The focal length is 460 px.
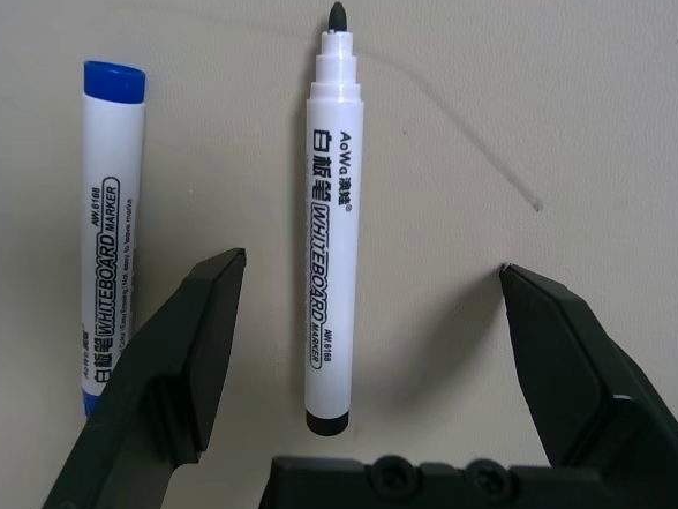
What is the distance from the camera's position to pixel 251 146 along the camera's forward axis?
12.1 centimetres

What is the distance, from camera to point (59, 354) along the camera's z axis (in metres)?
0.152

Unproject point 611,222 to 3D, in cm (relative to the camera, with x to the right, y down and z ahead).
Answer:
(7.4, -0.9, 12.2)

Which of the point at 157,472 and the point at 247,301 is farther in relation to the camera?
the point at 247,301

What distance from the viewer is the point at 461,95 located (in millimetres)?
113

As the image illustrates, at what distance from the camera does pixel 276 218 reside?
129mm

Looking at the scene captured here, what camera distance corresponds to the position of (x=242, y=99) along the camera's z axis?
0.117 meters

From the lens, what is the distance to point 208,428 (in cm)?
9.5

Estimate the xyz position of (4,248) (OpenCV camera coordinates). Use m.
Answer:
(-0.104, -0.002, 0.138)

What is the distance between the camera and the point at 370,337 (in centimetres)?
14.1

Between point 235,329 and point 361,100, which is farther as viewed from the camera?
point 235,329

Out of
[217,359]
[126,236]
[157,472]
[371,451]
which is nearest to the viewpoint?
[157,472]

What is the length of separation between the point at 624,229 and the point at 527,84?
4.8 centimetres

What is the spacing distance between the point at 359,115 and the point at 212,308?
0.056m

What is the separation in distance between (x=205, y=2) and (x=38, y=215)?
8.0cm

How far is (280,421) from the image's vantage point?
0.515ft

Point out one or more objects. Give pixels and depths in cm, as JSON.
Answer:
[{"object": "blue cap", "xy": [114, 83], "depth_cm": 10.7}]
